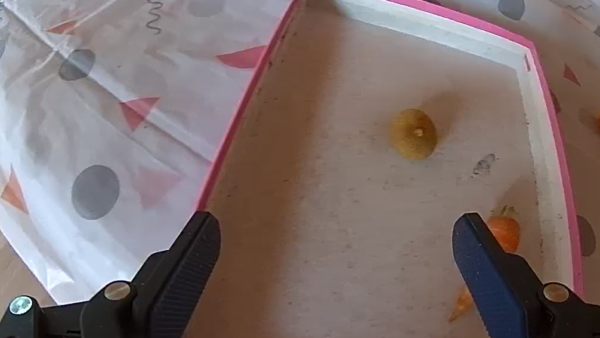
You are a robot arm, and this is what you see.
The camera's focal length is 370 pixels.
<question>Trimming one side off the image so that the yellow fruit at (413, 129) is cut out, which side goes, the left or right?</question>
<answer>right</answer>
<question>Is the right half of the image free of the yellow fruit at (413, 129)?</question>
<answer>no</answer>
